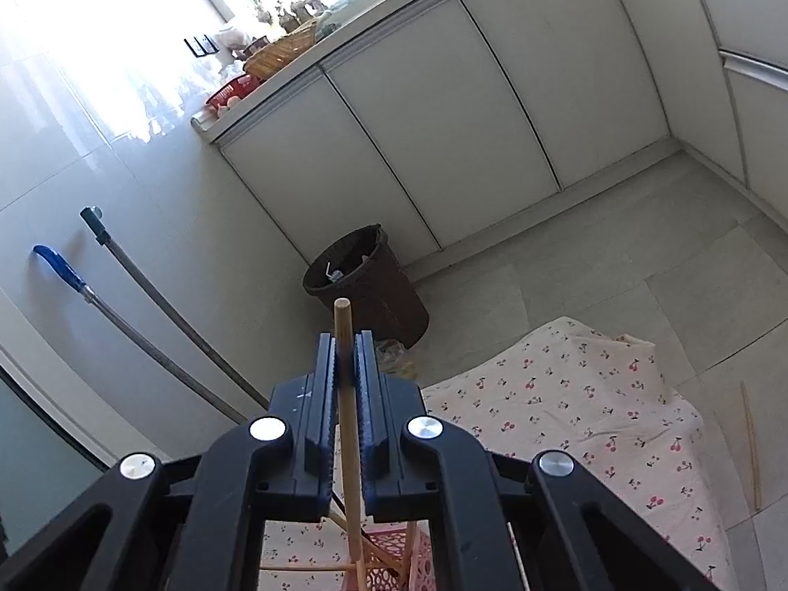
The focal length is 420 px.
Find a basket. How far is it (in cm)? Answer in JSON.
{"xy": [284, 50], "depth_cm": 111.7}
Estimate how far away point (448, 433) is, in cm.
7.7
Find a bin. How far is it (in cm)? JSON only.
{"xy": [386, 305], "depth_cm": 105.5}
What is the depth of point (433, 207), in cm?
118.9
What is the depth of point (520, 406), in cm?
46.3
